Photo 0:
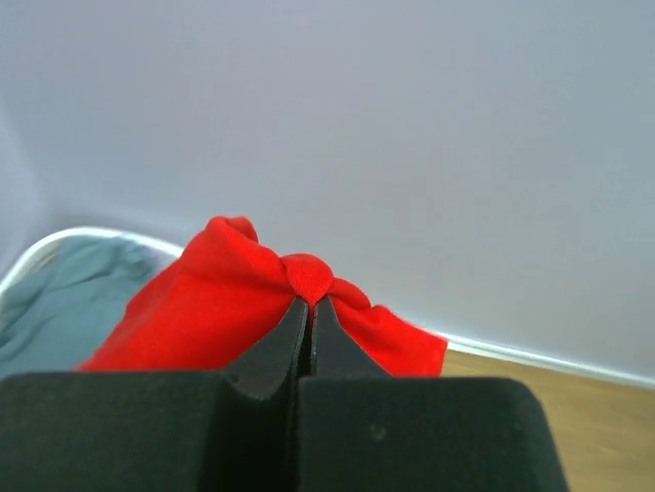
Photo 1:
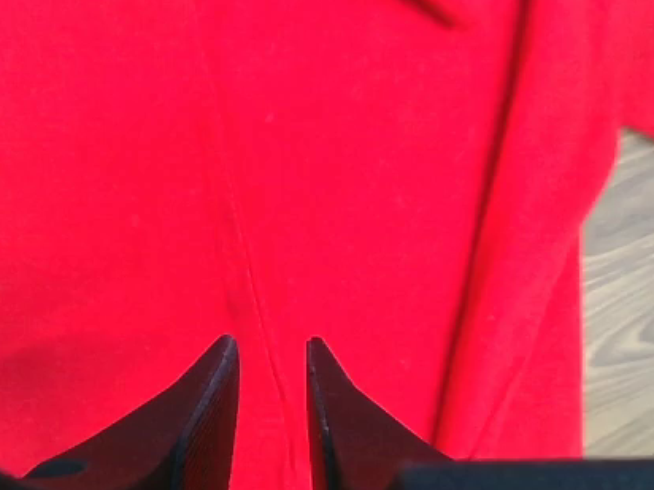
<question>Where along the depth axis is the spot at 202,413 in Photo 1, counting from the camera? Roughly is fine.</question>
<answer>94 mm</answer>
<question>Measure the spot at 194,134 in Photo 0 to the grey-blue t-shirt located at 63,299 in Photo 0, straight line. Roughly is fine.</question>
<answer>289 mm</answer>
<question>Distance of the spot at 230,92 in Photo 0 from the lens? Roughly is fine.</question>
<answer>399 mm</answer>
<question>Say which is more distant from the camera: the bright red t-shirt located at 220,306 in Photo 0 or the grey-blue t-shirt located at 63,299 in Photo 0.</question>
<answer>the grey-blue t-shirt</answer>
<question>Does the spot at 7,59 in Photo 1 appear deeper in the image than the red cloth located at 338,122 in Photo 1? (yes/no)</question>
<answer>no</answer>
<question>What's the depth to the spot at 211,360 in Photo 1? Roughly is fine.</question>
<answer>124 mm</answer>
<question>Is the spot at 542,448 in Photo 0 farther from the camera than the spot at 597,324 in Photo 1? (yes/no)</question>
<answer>no</answer>
